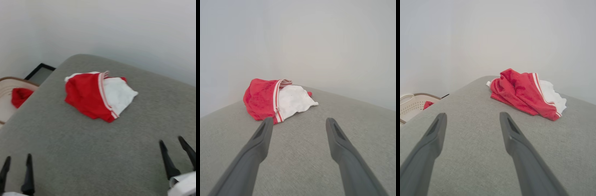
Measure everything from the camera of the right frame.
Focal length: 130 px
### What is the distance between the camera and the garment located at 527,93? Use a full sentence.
From the lens, the garment located at 527,93 is about 349 mm away.

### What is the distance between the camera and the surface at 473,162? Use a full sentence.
From the lens, the surface at 473,162 is about 217 mm away.

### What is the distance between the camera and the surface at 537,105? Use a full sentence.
From the lens, the surface at 537,105 is about 347 mm away.

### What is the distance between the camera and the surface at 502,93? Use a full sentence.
From the lens, the surface at 502,93 is about 362 mm away.

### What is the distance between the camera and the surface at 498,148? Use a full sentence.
From the lens, the surface at 498,148 is about 245 mm away.

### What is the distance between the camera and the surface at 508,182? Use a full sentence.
From the lens, the surface at 508,182 is about 203 mm away.

